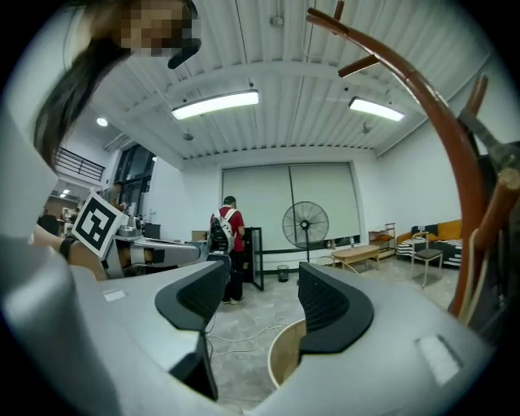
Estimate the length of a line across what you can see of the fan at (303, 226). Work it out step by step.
Real span ≈ 79.0 cm
Opposite edges: (292, 243), (318, 205)
Span in pixels = √((318 − 292)² + (243 − 205)²) = 46 px
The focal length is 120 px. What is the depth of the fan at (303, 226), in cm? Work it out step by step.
Depth = focal length × real span / span in pixels = 120 × 79.0 / 46 = 206.1 cm
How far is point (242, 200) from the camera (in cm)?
289.4
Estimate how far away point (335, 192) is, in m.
2.75
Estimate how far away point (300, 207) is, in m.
2.05
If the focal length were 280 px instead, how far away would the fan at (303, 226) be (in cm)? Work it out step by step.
Depth = focal length × real span / span in pixels = 280 × 79.0 / 46 = 480.9 cm
